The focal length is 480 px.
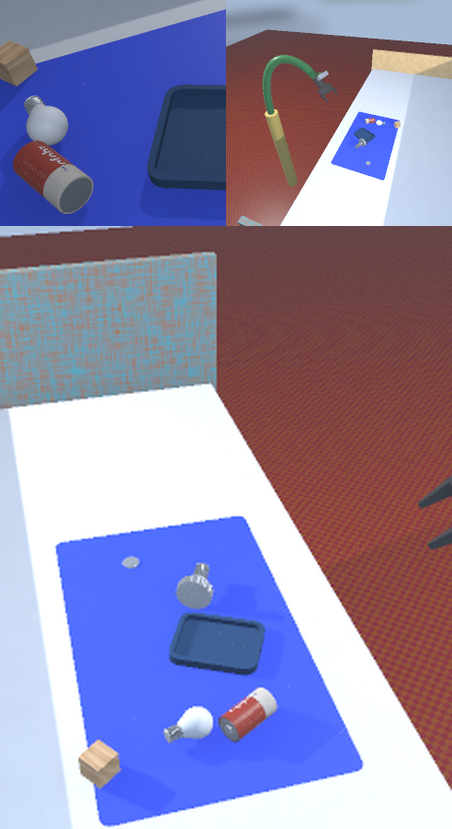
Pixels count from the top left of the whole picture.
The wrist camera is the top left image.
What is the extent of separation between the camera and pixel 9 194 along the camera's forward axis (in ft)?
1.387

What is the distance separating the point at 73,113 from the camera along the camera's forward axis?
474mm

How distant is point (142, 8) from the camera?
22.82 inches

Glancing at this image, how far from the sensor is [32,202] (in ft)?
1.347
